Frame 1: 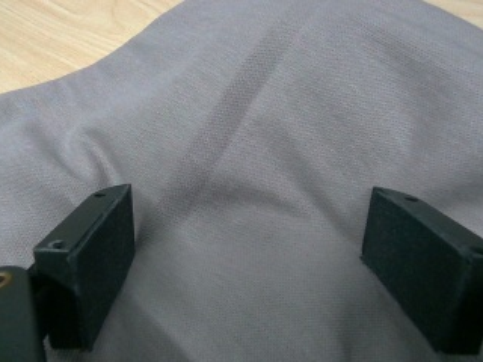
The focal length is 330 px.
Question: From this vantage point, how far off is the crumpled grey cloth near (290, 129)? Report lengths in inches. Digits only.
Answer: 4.1

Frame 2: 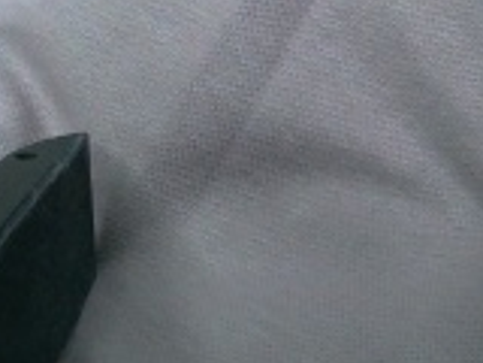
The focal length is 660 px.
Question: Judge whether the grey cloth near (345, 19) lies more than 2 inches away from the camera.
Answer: Yes

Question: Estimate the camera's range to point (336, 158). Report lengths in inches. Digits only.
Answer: 3.6

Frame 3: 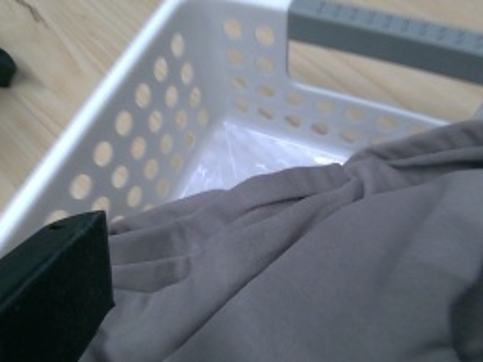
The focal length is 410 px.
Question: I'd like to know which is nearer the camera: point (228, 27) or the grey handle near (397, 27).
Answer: grey handle near (397, 27)

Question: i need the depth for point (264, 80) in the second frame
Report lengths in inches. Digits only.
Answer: 3.6

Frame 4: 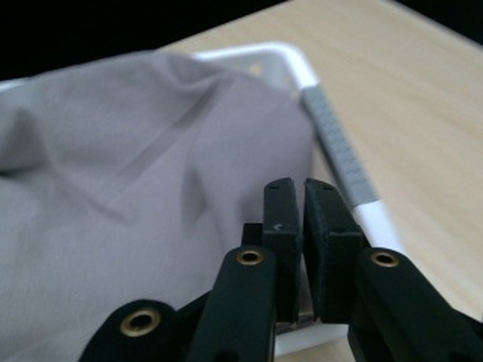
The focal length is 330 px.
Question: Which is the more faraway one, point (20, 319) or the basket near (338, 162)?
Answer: point (20, 319)

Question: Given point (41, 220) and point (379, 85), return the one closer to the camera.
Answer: point (41, 220)

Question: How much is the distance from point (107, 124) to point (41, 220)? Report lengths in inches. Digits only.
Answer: 2.8

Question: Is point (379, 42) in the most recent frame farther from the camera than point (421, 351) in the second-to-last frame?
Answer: Yes

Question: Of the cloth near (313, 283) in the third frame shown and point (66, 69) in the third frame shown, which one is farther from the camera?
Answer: point (66, 69) in the third frame shown

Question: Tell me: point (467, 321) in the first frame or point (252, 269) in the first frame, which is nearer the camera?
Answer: point (467, 321) in the first frame

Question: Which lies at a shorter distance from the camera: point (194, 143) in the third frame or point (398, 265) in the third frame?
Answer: point (398, 265) in the third frame

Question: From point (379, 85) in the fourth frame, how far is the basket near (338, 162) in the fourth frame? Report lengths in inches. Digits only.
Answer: 7.2

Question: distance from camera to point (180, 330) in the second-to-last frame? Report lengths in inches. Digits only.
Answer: 5.9

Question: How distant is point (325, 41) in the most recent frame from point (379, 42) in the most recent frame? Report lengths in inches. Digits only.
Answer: 2.2

